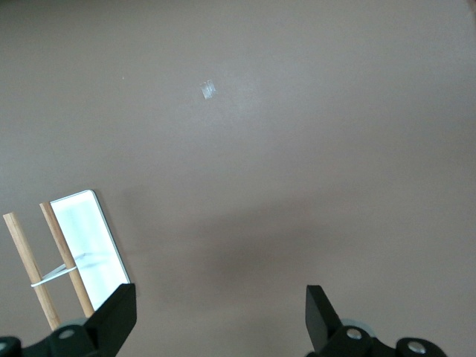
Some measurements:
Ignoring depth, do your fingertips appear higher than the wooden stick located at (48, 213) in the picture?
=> Nope
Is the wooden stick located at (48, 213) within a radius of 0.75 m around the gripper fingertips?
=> Yep
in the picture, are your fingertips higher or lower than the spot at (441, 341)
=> Higher
